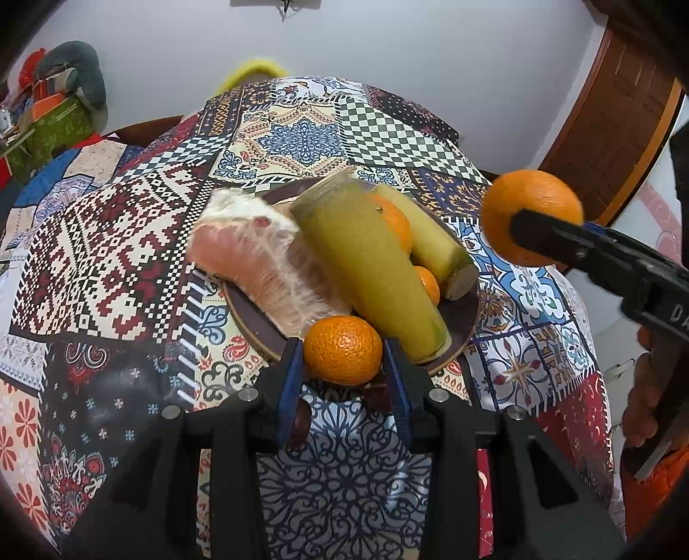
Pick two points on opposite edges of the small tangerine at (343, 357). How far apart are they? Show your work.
Real size ~ 3.1 cm
Edge pixels: (343, 315), (343, 386)
Apparent size = 386 - 315 = 71 px
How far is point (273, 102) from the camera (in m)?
0.386
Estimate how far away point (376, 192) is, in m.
0.211
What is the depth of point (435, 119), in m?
0.531
